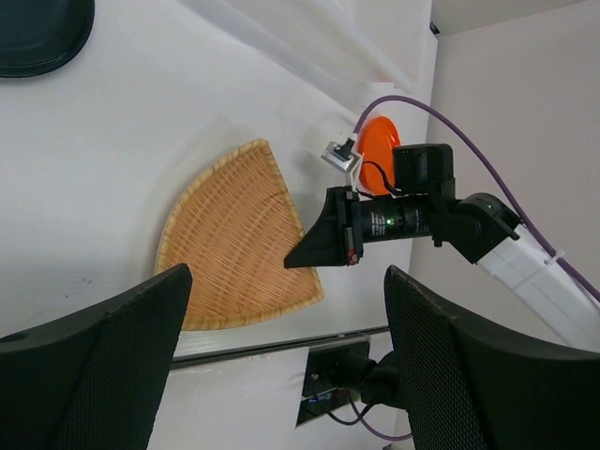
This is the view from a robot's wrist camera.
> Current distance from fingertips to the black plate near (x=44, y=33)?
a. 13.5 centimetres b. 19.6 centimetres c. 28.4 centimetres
c. 28.4 centimetres
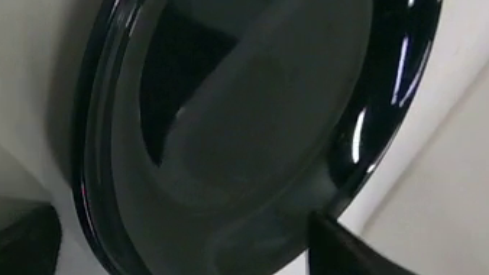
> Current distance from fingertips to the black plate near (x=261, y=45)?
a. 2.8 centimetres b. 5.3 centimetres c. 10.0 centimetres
b. 5.3 centimetres
